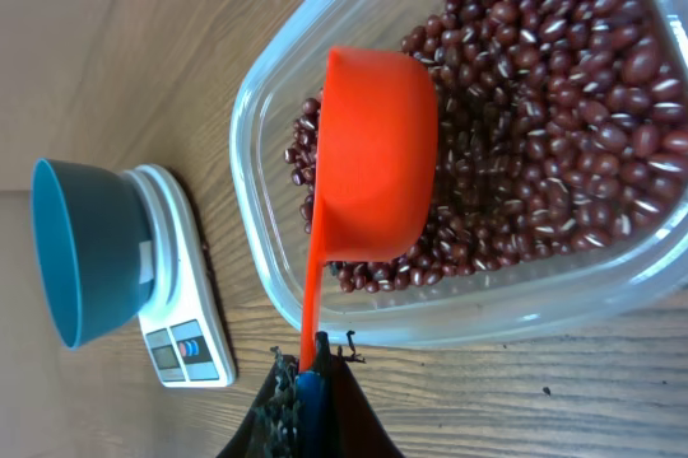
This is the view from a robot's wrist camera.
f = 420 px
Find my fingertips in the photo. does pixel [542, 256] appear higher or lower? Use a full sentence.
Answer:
Pixel [542, 256] is higher in the photo.
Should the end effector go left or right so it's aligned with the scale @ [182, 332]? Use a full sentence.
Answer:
To center on the scale @ [182, 332], the arm must translate left.
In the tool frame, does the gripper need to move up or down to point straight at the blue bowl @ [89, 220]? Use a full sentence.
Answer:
For pointing at the blue bowl @ [89, 220], the required vertical shift in the gripper frame is down.
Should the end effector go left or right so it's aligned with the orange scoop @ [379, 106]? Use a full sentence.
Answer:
To center on the orange scoop @ [379, 106], the arm must translate right.
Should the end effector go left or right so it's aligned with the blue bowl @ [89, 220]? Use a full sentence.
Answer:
To center on the blue bowl @ [89, 220], the arm must translate left.
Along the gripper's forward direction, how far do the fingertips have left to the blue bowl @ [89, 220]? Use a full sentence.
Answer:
The blue bowl @ [89, 220] lies ahead of the gripper tips, along the gripper axis, by 20.8 cm.
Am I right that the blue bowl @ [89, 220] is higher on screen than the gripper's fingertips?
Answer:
Yes.
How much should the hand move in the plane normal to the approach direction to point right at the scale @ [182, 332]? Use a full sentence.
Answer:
Aligning the claw with the scale @ [182, 332] in the gripper's own frame takes 12.9 cm left and 17.3 cm down.
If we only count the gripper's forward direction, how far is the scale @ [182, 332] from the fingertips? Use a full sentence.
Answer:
The axial distance from the jaws to the scale @ [182, 332] is 23.0 cm.
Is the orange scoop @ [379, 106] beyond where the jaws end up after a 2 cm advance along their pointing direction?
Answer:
Yes
